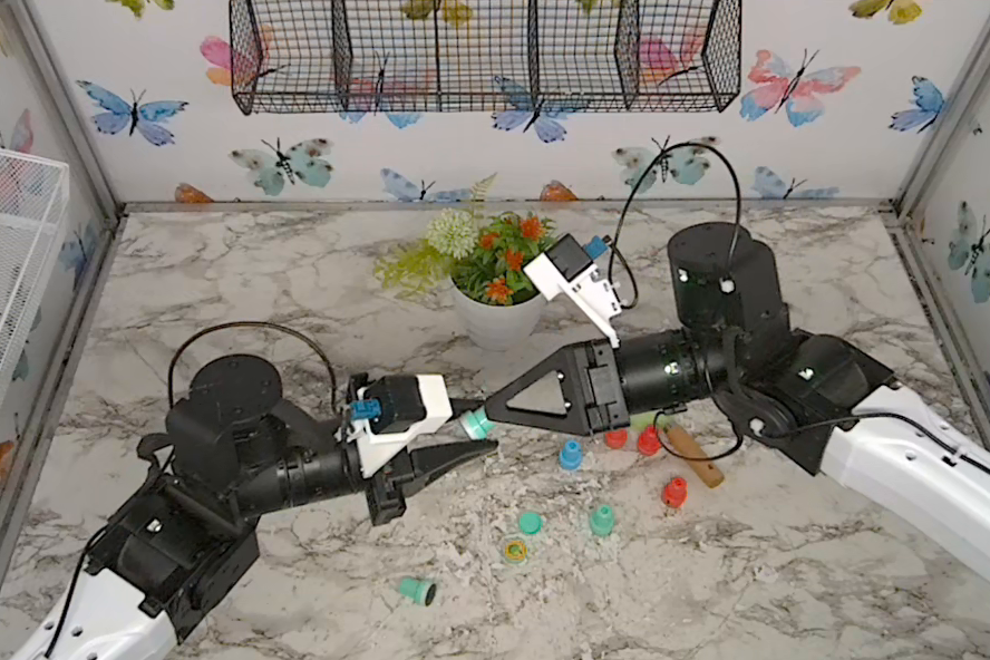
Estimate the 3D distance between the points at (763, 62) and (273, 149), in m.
0.677
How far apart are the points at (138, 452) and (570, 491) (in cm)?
53.6
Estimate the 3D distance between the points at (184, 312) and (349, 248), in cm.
23.9
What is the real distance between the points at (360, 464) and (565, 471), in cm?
43.1
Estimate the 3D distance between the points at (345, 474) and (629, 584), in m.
0.438
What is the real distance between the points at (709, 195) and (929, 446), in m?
0.804
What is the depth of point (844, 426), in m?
0.518
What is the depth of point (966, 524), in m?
0.474
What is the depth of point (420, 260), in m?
0.983
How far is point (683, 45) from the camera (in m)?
1.021
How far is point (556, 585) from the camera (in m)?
0.888
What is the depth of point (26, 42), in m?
1.022
